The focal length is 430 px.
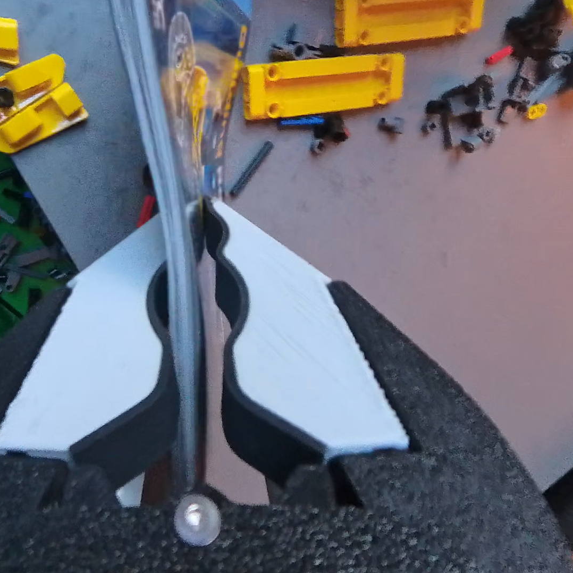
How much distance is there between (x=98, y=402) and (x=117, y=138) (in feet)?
0.45

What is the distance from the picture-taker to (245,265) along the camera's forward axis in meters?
0.10

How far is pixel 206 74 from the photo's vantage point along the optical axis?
0.412 ft

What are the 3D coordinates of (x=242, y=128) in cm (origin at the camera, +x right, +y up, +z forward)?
(-2.3, 7.5, 19.6)

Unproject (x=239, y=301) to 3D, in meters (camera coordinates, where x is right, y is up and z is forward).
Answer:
(-0.012, -0.003, 0.097)

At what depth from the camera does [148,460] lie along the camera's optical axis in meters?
0.07

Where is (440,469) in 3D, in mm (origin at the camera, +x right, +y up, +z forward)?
(20, -25, 70)

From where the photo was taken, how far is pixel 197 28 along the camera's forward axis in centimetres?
10.6

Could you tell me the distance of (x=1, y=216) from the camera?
253mm

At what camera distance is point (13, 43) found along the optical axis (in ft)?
0.42

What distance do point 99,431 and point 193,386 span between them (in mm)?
39

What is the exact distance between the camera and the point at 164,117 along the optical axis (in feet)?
0.26

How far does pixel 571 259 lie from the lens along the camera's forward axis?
0.40m

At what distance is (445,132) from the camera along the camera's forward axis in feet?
0.89
